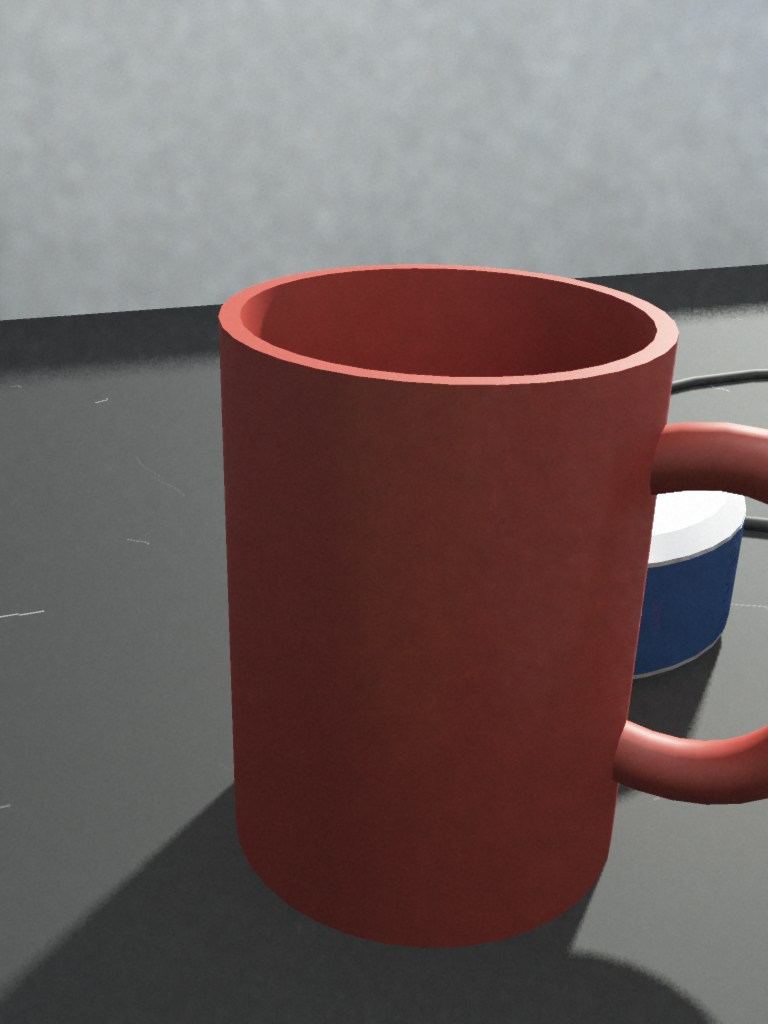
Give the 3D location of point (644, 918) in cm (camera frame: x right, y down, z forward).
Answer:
(4.1, 6.5, 18.5)

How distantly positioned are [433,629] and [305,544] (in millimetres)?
21

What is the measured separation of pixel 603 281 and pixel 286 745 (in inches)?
18.27

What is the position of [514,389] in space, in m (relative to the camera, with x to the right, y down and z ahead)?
(0.016, -0.015, 0.142)

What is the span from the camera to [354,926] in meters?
0.179

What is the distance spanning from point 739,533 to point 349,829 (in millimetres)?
120

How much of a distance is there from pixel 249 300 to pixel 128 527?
5.84 inches

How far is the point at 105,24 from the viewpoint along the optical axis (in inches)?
18.39

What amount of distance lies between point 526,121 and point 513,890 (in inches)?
17.76

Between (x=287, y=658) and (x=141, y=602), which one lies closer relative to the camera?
(x=287, y=658)

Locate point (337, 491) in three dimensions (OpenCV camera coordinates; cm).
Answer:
(-0.6, -0.3, 15.0)

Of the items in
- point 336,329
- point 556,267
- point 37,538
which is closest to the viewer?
point 336,329

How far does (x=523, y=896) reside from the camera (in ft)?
0.584

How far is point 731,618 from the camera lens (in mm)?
275

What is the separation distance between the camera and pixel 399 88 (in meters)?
0.523

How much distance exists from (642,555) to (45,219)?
15.25 inches

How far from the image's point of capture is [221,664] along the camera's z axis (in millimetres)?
250

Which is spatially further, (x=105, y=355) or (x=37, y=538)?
(x=105, y=355)

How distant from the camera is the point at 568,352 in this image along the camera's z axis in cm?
19.5

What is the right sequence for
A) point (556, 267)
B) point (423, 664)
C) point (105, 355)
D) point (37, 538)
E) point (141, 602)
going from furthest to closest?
1. point (556, 267)
2. point (105, 355)
3. point (37, 538)
4. point (141, 602)
5. point (423, 664)

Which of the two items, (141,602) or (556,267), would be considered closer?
(141,602)

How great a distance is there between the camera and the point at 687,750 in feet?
0.597

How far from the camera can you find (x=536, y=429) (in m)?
0.145
